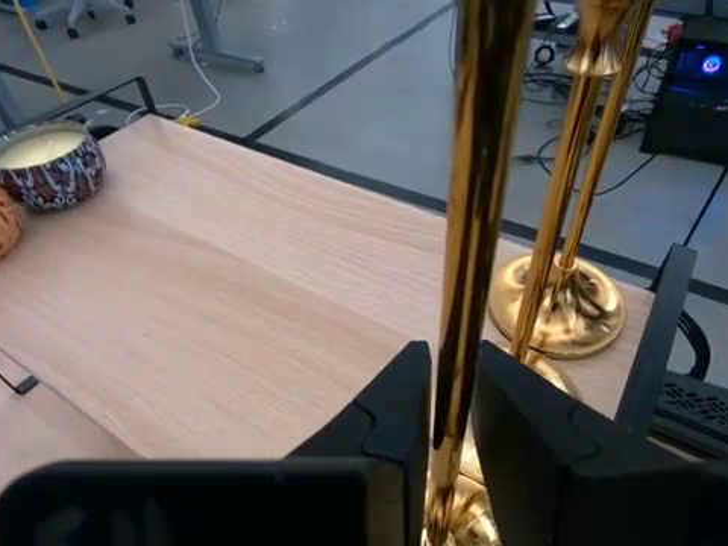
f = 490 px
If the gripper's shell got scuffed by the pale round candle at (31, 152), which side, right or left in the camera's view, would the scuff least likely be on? right
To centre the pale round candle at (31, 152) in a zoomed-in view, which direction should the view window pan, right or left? left
